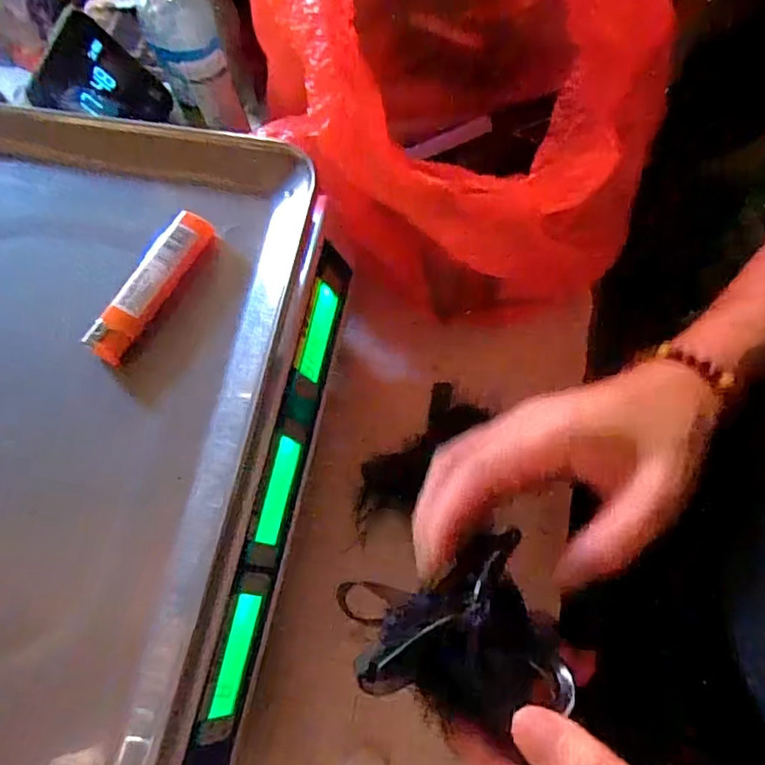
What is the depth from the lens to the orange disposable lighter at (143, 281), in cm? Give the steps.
Opposite edges: (202, 219), (96, 356)
Real size across the view ≈ 8.3 cm
Size in pixels = √((202 - 96)² + (356 - 219)²) = 173 px
Focal length ≈ 550 px
Distance from the camera = focal length × real size / size in pixels = 550 × 8.3 / 173 = 26.4 cm
